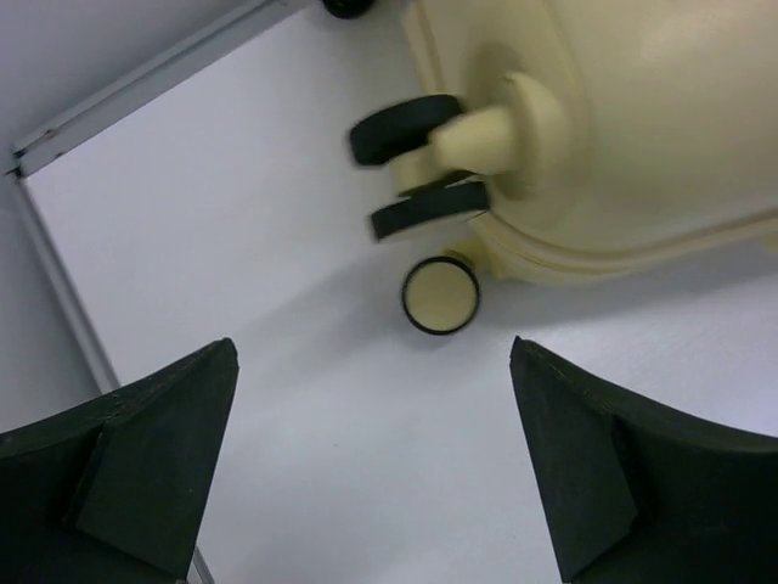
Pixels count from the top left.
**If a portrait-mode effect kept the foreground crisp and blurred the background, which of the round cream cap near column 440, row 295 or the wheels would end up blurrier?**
the round cream cap

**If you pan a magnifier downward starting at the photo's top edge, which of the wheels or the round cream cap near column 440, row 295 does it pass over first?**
the wheels

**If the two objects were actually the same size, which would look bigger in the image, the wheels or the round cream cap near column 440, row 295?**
the wheels

